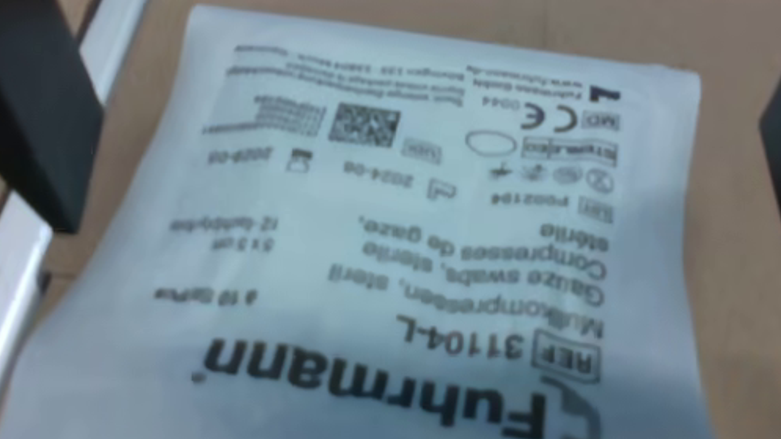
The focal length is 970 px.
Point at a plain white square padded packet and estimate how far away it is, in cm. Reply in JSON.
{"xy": [374, 320], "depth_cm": 10.4}
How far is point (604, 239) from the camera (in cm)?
11.5
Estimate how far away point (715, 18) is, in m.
0.183
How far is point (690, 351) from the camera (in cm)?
10.6
